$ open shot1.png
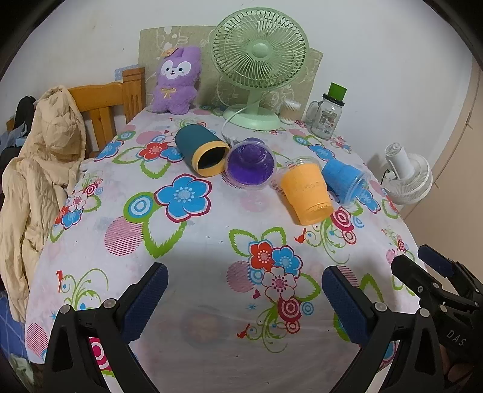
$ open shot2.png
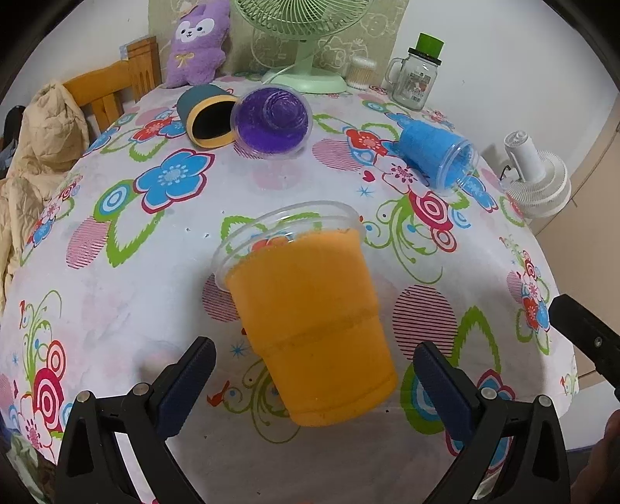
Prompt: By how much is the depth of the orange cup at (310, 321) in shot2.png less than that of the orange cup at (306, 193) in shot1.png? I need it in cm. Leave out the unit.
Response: 15.8

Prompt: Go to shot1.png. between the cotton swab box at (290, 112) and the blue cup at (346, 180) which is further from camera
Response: cotton swab box

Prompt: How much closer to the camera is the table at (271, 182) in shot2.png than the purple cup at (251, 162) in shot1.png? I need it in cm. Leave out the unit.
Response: 14.1

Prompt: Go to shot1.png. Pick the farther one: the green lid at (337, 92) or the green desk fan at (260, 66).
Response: green lid

